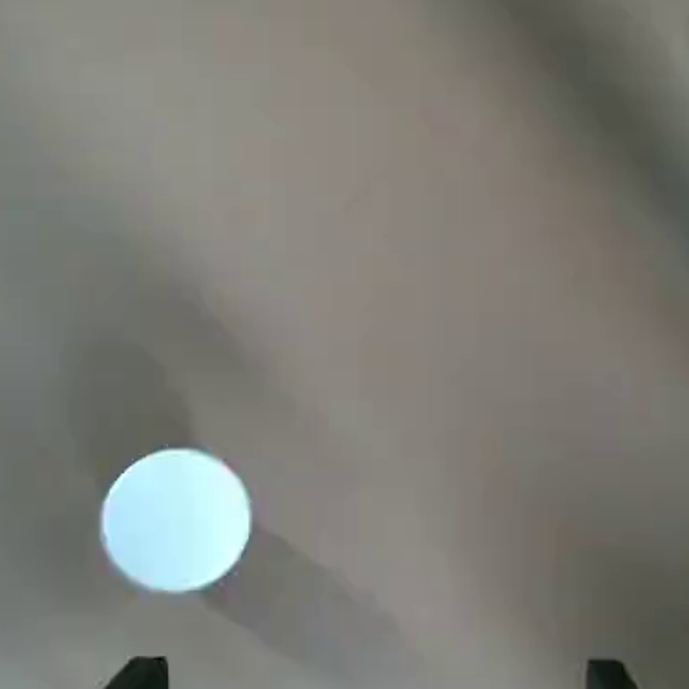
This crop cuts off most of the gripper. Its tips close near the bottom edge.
Operator: Need the left-right offset of the oil pot @ <176, 523> wrt the fingertips. I need it in cm.
Robot: Left by 9.4 cm
Operator: How far ahead of the fingertips is the oil pot @ <176, 523>, measured along the gripper's pointing direction, in cm?
Robot: About 13.5 cm
